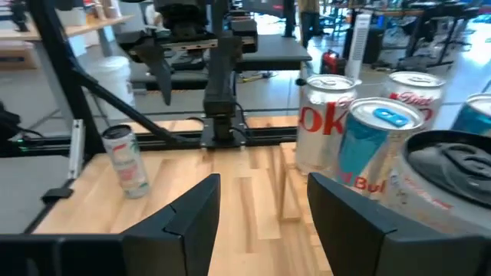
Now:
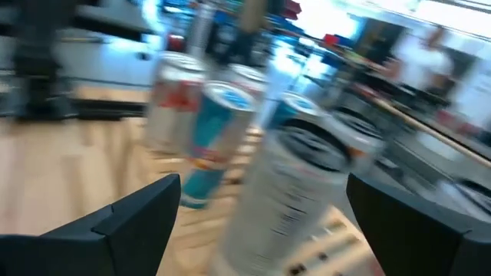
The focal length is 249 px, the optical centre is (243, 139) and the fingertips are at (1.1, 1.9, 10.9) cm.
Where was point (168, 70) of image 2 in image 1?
[313, 94]
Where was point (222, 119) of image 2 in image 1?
[374, 141]
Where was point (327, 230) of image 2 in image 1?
out of view
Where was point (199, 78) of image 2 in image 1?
[347, 97]
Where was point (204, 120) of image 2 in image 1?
[353, 143]
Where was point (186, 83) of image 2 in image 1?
[333, 104]
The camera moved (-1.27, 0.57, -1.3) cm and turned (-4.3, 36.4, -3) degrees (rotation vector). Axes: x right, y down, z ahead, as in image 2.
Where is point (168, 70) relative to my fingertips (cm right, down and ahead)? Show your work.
Same point in image 1: (313, 94)
Lens distortion: small
Corrected for the turn = (313, 94) rotated by (4.3, -36.4, 3) degrees = (152, 72)
Disparity in x = 152 - 168 = -16 px
Pixels from centre = 152 - 243 = -91 px
Depth = (focal length × move right - pixels from centre × move ahead) / disparity = (249 × (-1.27) - (-91) × (-1.3)) / (-16) = (-316.23 - 118.3) / (-16) = -434.53 / (-16) = 27.2 cm
Right of the camera = (x - centre x) × depth / focal length = (168 - 243) × 27.2 / 249 = -8.2 cm
Down from the camera = (y - centre y) × depth / focal length = (70 - 139) × 27.2 / 249 = -7.5 cm
From the fingertips = (right, down, depth) - fingertips = (-8.2, -7.5, 27.2) - (1.1, 1.9, 10.9) = (-9.3, -9.4, 16.3) cm
Between the fingers? no
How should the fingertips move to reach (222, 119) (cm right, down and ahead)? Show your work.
Same point in image 1: (374, 141)
Lens distortion: small
Corrected for the turn = (374, 141) rotated by (4.3, -36.4, 3) degrees = (205, 125)
Disparity in x = 205 - 222 = -17 px
Pixels from centre = 205 - 243 = -38 px
Depth = (focal length × move right - pixels from centre × move ahead) / disparity = (249 × (-1.27) - (-38) × (-1.3)) / (-17) = (-316.23 - 49.4) / (-17) = -365.63 / (-17) = 21.5 cm
Right of the camera = (x - centre x) × depth / focal length = (222 - 243) × 21.5 / 249 = -1.8 cm
Down from the camera = (y - centre y) × depth / focal length = (119 - 139) × 21.5 / 249 = -1.7 cm
From the fingertips = (right, down, depth) - fingertips = (-1.8, -1.7, 21.5) - (1.1, 1.9, 10.9) = (-2.9, -3.6, 10.6) cm
Between the fingers? no
